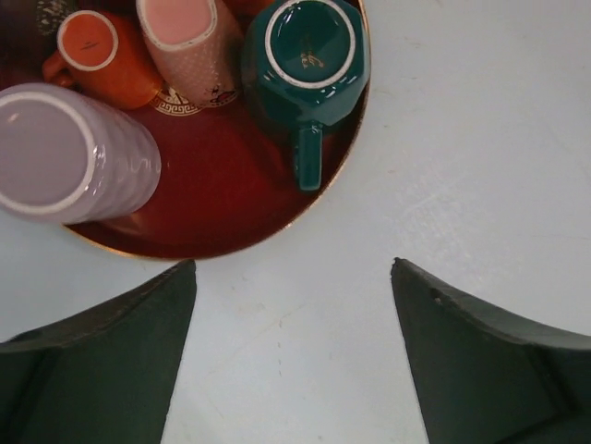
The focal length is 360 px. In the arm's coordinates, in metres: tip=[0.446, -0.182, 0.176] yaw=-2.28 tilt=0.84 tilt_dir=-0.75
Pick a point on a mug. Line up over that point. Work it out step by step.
Mug: at (307, 46)
Spot straight below the gripper: (286, 234)
Gap right in the image: about 0.011 m
Gap up in the image: about 0.107 m
Image right, in the arm's axes = (cos(yaw), sin(yaw)) = (cos(-2.28), sin(-2.28)) = (-0.651, -0.759)
Image up, in the arm's axes = (-sin(yaw), cos(yaw)) = (0.759, -0.651)
Move = gap right * image right + gap up * image up = 0.011 * (-0.651, -0.759) + 0.107 * (0.759, -0.651) = (0.074, -0.078) m
New position = tip + move = (0.446, -0.182) + (0.074, -0.078) = (0.520, -0.260) m
Length of the move = sqrt(0.074^2 + (-0.078)^2) = 0.108 m
Lined up already (within 0.02 m)? 0.108 >= 0.02, so no
